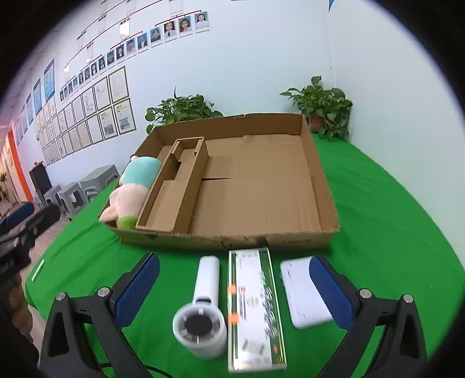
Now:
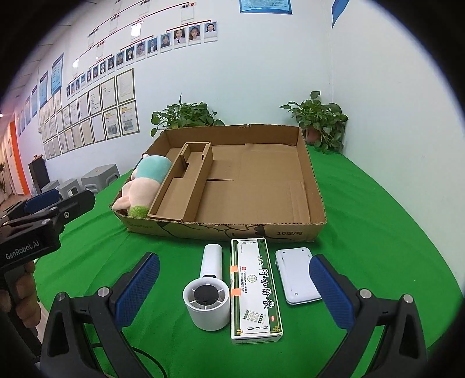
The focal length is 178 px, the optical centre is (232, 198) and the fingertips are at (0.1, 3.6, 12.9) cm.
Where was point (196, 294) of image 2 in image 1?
[187, 325]
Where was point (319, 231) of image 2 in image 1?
[331, 237]
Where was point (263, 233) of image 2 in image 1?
[266, 243]
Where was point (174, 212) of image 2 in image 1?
[164, 222]
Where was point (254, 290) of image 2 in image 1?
[255, 317]
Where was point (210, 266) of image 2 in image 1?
[205, 287]
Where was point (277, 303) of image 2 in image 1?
[280, 329]
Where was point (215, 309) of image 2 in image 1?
[208, 345]
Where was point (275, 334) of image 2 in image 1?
[277, 366]
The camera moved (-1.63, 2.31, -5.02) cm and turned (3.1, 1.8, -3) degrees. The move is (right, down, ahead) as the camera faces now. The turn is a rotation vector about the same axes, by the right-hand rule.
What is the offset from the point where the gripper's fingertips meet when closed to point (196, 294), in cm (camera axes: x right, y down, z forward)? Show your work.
Same point in image 1: (187, 325)
Lens distortion: too large to triangulate
Depth ≈ 18.4 cm
Right of the camera ≈ -4.2 cm
Down from the camera ≈ 11.2 cm
From the fingertips = (right, down, depth) − fingertips = (-4.2, 11.2, 18.4) − (0.1, 3.6, 12.9) = (-4.3, 7.6, 5.5) cm
Between the fingers? no
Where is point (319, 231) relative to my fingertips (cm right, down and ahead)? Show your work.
Same point in image 1: (331, 237)
Lens distortion: too large to triangulate
Depth ≈ 28.9 cm
Right of the camera ≈ 15.8 cm
Down from the camera ≈ 5.8 cm
From the fingertips = (right, down, depth) − fingertips = (15.8, 5.8, 28.9) − (0.1, 3.6, 12.9) = (15.7, 2.2, 16.0) cm
Between the fingers? no
